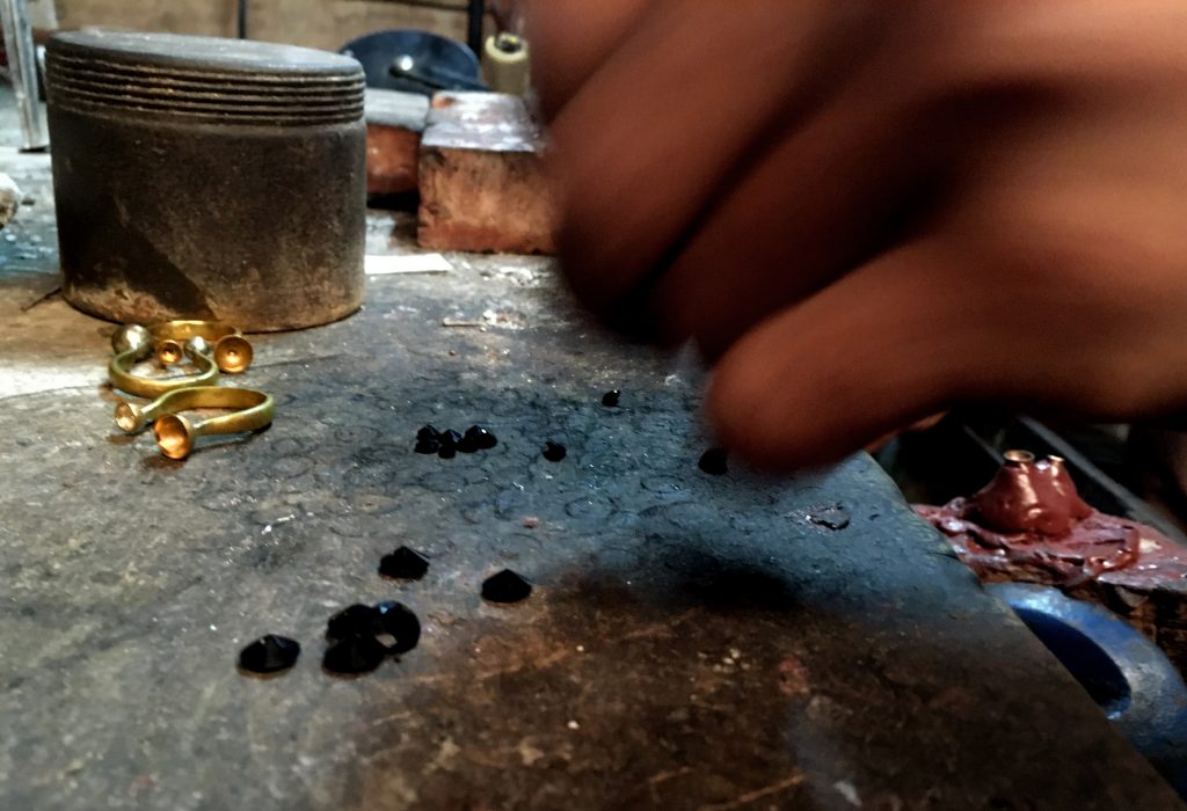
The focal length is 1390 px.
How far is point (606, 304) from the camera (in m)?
0.163
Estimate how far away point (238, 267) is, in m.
0.268
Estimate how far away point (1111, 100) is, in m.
0.139
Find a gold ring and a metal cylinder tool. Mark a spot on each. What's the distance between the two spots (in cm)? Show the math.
Gold ring: at (190, 429), depth ≈ 21.5 cm
Metal cylinder tool: at (208, 178), depth ≈ 26.1 cm
Difference in the image plane ≈ 4.8 cm
Depth difference = 26.1 - 21.5 = 4.6 cm
Total distance = √(difference in the image plane² + depth difference²) = √(4.8² + 4.6²) = 6.6 cm
